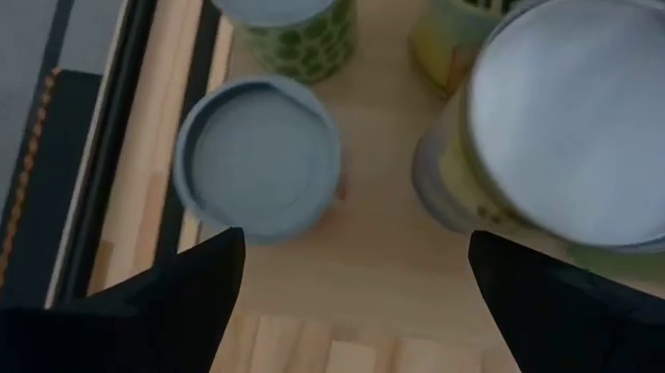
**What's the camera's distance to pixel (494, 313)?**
~9.4 cm

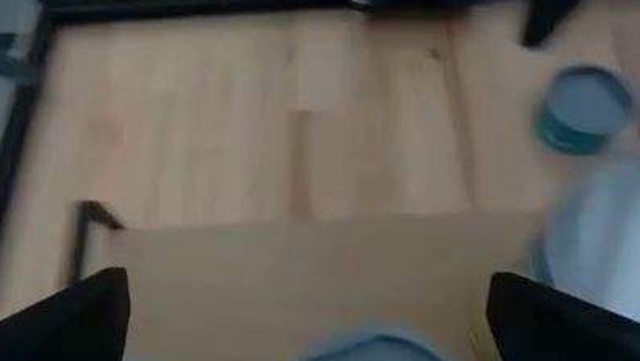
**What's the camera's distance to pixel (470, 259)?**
~25.3 cm

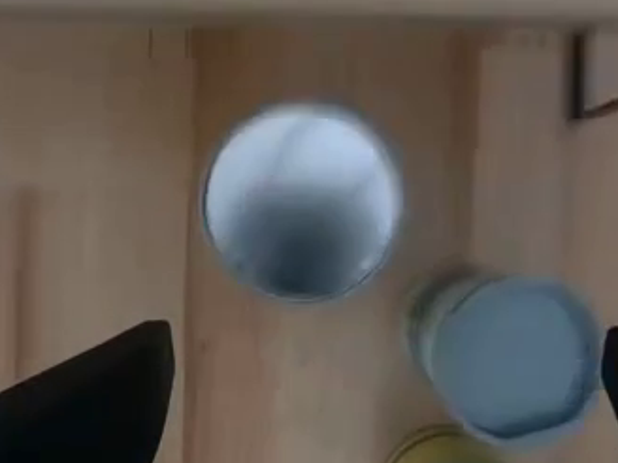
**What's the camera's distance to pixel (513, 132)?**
~30.1 cm

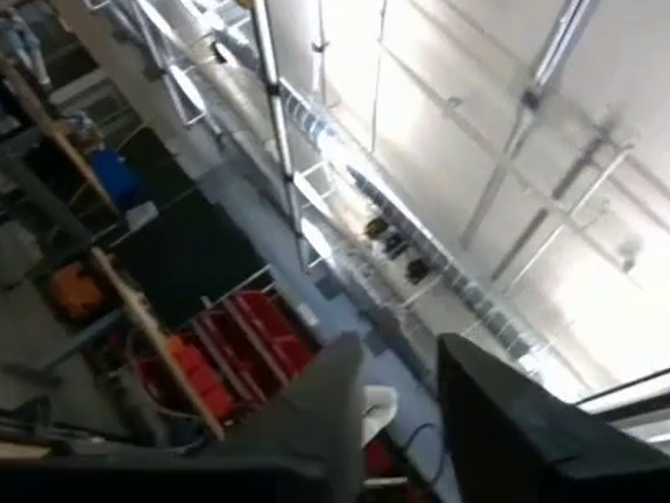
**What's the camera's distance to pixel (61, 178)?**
~372.2 cm

